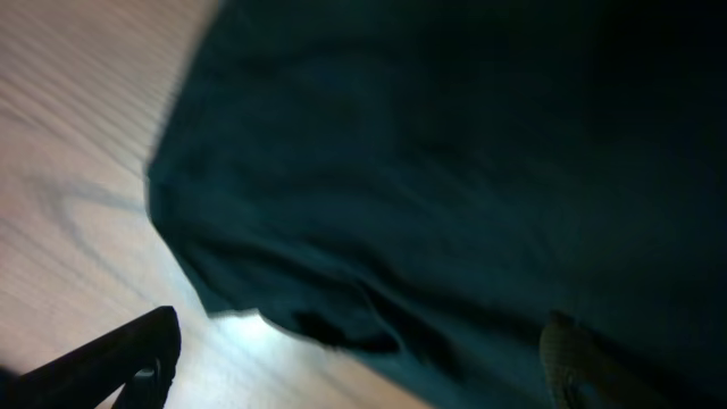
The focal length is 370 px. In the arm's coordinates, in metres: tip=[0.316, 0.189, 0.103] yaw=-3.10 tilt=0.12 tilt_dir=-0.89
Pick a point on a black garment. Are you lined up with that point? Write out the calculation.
Black garment: pixel (435, 170)
Where the gripper would land: (376, 199)
Error right in the picture ≈ 0.032 m
Error up in the picture ≈ 0.017 m
Picture right, in the arm's axes = (cos(yaw), sin(yaw)) = (cos(-3.10), sin(-3.10)) = (-0.999, -0.042)
Picture up, in the arm's axes = (-sin(yaw), cos(yaw)) = (0.042, -0.999)
Move = error right * picture right + error up * picture up = 0.032 * (-0.999, -0.042) + 0.017 * (0.042, -0.999) = (-0.031, -0.018) m
Target = tip + move = (0.316, 0.189) + (-0.031, -0.018) = (0.285, 0.171) m
Length of the move = sqrt((-0.031)^2 + (-0.018)^2) = 0.036 m
Lined up (within 0.02 m)? 0.036 >= 0.02, so no
